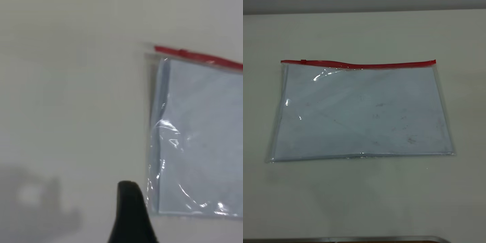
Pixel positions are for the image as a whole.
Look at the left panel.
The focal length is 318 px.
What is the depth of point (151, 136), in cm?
45.6
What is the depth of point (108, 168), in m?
0.435
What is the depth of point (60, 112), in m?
0.436
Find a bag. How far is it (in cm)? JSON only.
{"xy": [201, 135], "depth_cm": 47.3}
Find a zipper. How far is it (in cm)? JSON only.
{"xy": [201, 58], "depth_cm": 49.3}
